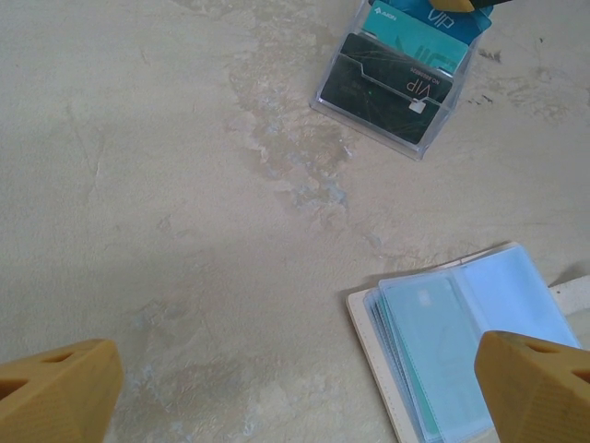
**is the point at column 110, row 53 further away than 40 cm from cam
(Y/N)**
N

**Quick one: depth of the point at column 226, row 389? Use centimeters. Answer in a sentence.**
From the viewpoint of this photo, the point at column 226, row 389 is 19.9 cm away.

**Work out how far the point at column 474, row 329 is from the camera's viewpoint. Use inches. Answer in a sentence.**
Measured from the camera, the point at column 474, row 329 is 9.4 in away.

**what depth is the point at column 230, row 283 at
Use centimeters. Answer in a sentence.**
The point at column 230, row 283 is at a depth of 22.6 cm.

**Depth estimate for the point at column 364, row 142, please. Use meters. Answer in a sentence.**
The distance between the lens and the point at column 364, row 142 is 0.302 m.

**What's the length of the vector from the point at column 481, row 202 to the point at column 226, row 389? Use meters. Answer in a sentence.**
The 3D distance between the point at column 481, row 202 and the point at column 226, row 389 comes to 0.247 m.

